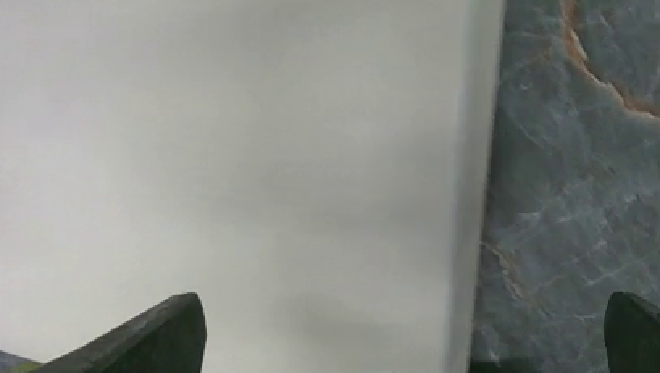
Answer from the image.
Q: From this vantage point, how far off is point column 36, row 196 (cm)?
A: About 22.3 cm
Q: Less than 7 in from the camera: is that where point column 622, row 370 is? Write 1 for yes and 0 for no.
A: 1
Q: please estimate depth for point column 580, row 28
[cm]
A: About 16.3 cm
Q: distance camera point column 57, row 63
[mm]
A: About 195 mm
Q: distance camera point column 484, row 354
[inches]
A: About 9.0 in
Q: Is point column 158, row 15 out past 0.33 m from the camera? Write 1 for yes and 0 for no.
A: 0
